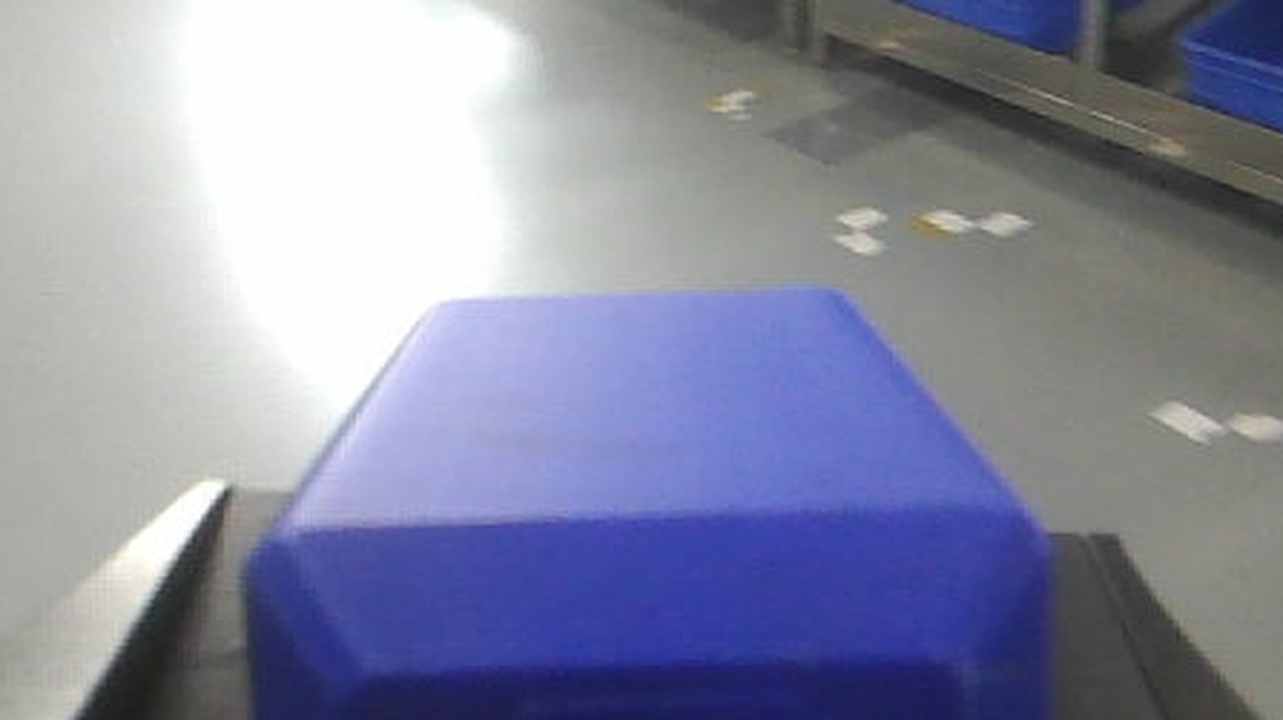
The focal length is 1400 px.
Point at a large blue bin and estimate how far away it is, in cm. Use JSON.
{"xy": [650, 603], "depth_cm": 7.3}
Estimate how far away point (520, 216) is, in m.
2.366
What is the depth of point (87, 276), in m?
2.284
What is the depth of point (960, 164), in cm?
237.7
